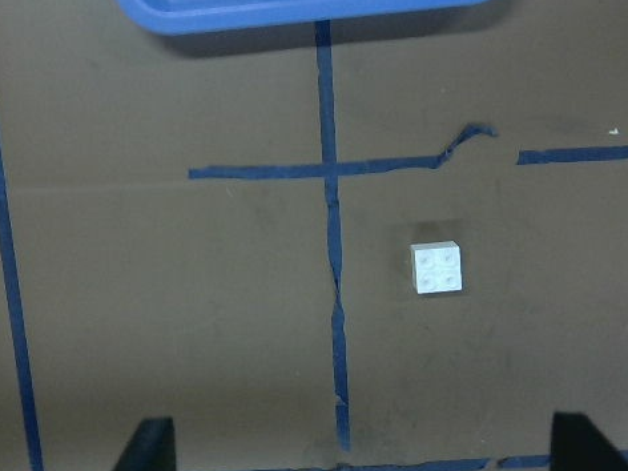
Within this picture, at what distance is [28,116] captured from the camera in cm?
43.5

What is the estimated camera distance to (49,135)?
43.8 cm

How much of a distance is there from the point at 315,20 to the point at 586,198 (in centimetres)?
23.4

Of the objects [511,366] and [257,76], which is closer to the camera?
[257,76]

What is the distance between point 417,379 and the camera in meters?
0.477

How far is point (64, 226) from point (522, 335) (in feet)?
1.150

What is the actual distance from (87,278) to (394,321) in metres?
0.231

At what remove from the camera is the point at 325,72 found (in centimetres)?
42.7

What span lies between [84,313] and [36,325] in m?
0.038

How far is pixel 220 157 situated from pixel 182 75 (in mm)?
63

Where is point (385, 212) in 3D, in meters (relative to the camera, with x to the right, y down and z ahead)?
(0.052, -0.017, 0.449)

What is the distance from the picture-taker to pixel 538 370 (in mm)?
475

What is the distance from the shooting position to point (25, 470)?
0.494 m

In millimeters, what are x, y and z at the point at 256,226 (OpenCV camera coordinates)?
(-42, -6, 452)

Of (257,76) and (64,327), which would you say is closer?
(257,76)

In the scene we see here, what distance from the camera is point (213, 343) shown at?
0.471 m

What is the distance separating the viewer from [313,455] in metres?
0.491

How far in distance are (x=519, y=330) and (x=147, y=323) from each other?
28.1 centimetres

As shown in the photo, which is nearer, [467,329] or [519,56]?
[519,56]

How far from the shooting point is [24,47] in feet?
1.394

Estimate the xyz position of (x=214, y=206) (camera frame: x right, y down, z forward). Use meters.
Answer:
(-0.072, -0.021, 0.448)
